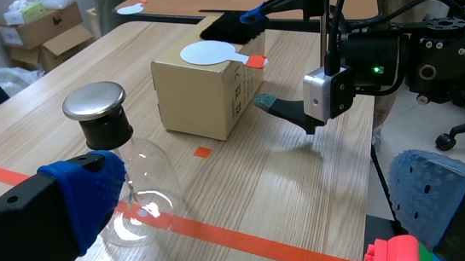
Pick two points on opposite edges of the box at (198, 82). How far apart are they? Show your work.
Physical size ~ 13.3 cm
Endpoints: (168, 48), (236, 123)
Apparent size = sqrt((236 - 168)**2 + (123 - 48)**2) = 101 px
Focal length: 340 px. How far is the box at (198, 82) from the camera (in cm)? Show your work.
Depth = focal length * physical size / apparent size = 340 * 13.3 / 101 = 44.8 cm
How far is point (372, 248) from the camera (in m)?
0.292
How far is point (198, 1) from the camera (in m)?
0.900
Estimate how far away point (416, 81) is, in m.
0.322
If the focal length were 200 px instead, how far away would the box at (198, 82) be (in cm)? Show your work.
Depth = focal length * physical size / apparent size = 200 * 13.3 / 101 = 26.3 cm
